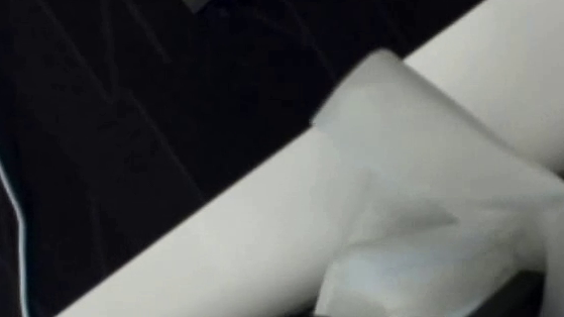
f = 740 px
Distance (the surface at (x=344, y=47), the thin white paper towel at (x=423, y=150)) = 32.7 inches.
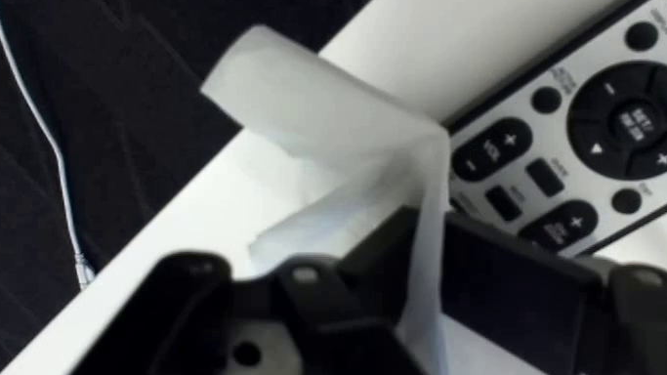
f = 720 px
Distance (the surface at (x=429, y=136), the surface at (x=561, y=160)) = 1.8 inches.
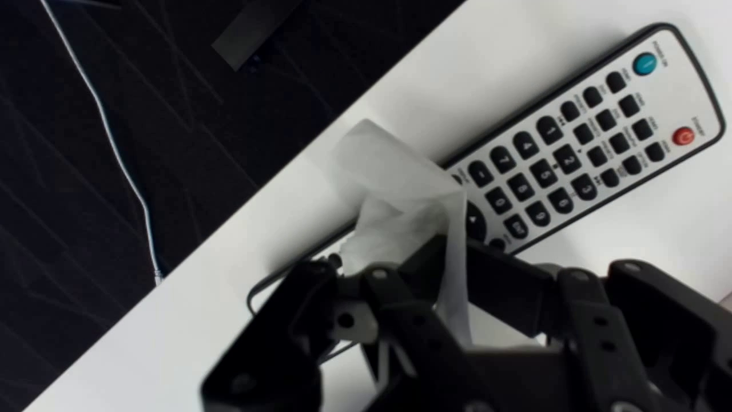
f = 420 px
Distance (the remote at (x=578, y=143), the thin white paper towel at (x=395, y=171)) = 2.8 inches.
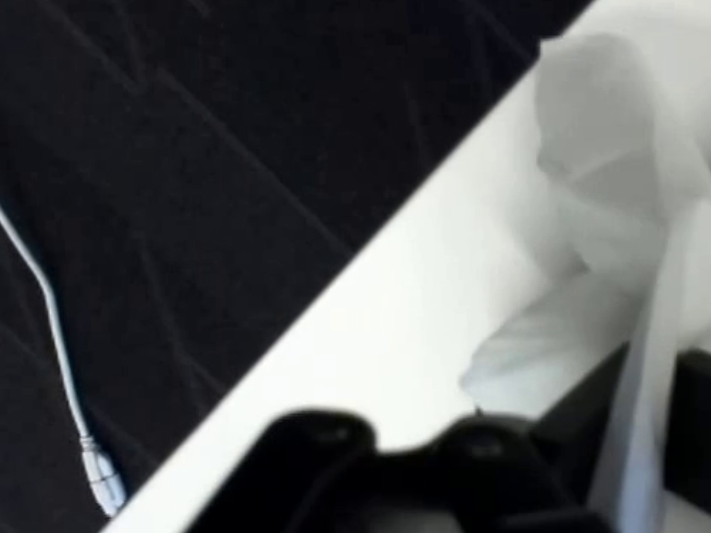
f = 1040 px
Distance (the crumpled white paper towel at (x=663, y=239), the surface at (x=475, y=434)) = 1.9 inches.
